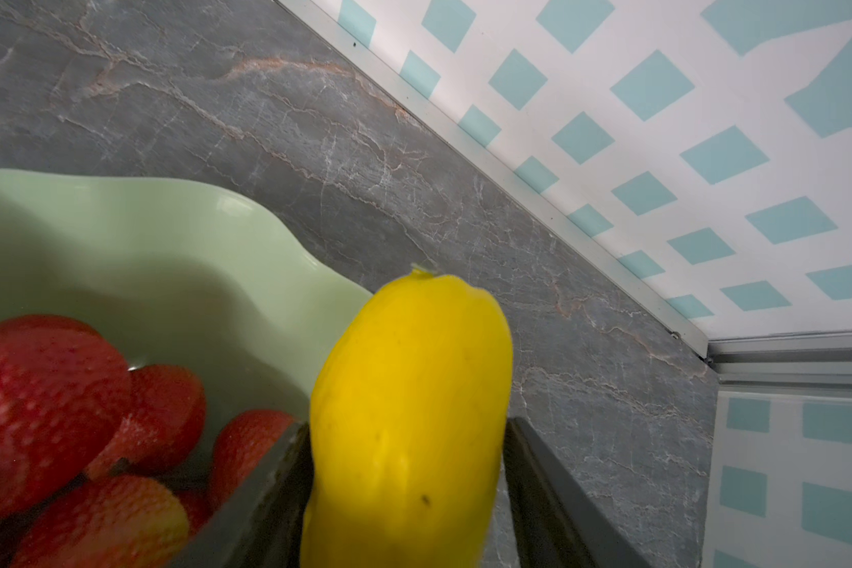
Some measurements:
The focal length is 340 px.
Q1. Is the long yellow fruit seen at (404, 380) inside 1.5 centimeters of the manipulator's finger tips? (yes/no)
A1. no

